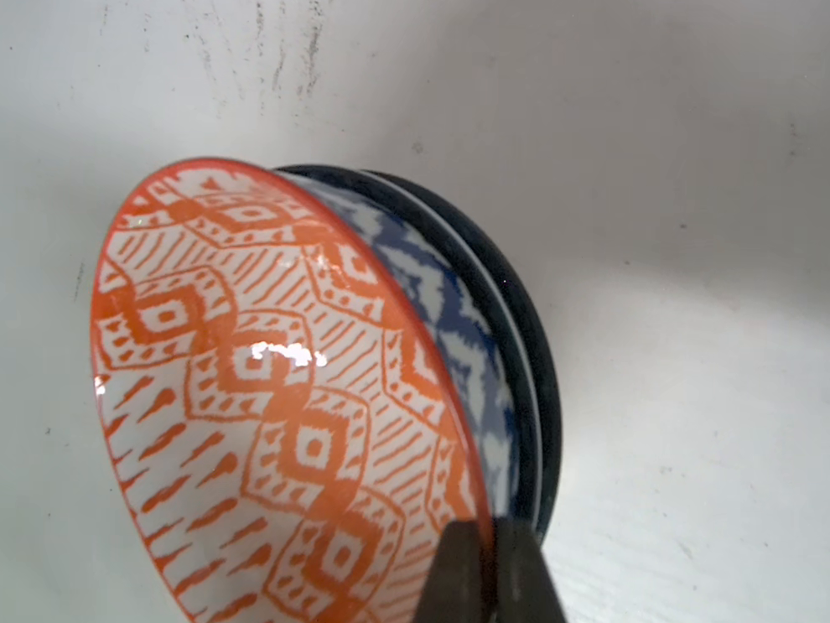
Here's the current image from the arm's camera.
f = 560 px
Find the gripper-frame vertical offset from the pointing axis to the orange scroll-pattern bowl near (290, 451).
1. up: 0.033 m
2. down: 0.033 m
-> 2.
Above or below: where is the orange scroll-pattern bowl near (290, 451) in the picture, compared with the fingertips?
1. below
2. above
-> 2.
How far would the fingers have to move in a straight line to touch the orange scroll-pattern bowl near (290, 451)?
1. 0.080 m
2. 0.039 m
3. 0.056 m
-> 1.
